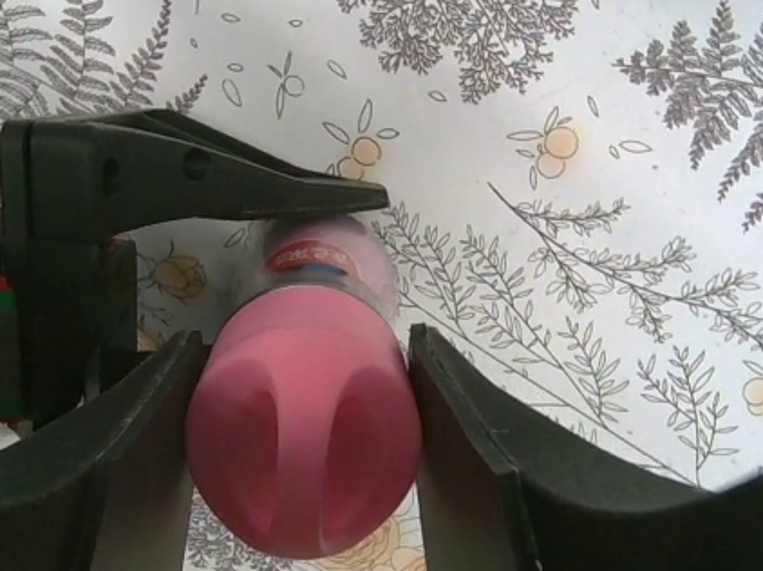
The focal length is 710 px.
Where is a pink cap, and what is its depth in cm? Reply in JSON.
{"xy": [302, 436], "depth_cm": 11.5}
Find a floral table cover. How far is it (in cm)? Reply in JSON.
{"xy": [592, 33], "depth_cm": 21.0}
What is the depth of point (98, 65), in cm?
24.0
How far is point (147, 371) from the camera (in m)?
0.114
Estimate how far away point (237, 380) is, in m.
0.120
